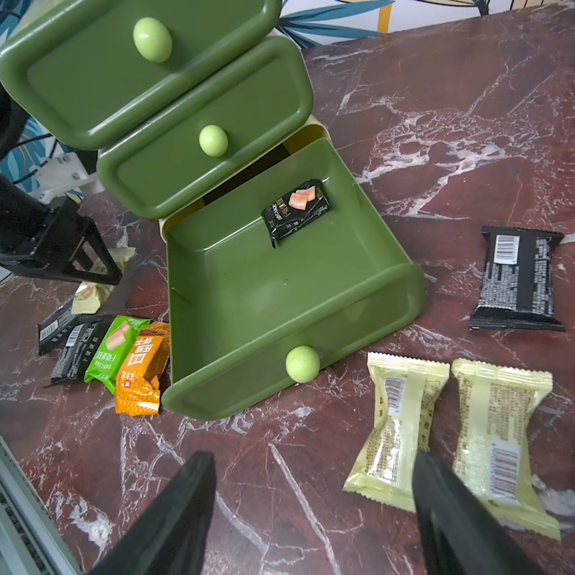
1. In top-left-origin pixel coordinates, would checking whether the y of the black packet at (516,296) is below the y of the green knob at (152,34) numerically return true?
no
2. If the pale yellow packet at (407,380) must end up exactly halfway across the photo, which way does it travel, right or left?
left
3. If the gripper drifted off the black packet at (516,296) and ended up over the green knob, which way did it drift, right or left?
left
4. Told to pick the object farther left in the photo, which should the robot choose: the green knob or the black packet at (516,296)?
the green knob
